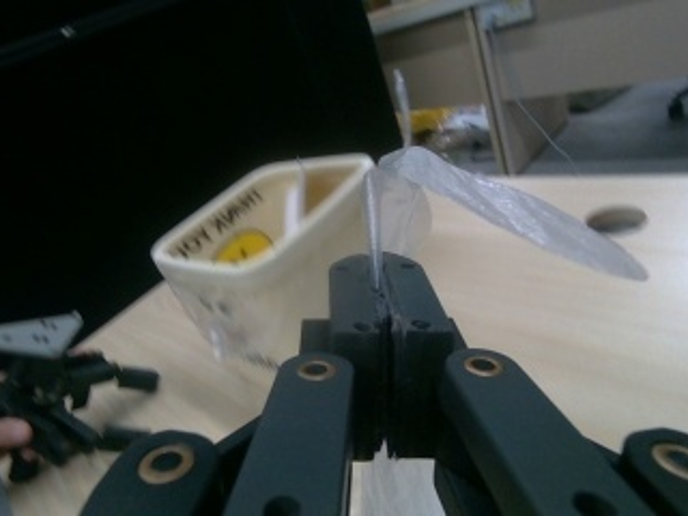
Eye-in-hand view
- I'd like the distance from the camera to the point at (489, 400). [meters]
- 0.068 meters
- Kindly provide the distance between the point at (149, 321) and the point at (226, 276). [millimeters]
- 362 millimeters
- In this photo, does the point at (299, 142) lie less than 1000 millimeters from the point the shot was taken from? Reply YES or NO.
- NO
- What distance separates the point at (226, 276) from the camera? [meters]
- 0.308 meters
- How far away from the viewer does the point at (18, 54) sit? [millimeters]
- 1106 millimeters
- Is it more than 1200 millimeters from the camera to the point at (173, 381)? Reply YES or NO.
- NO
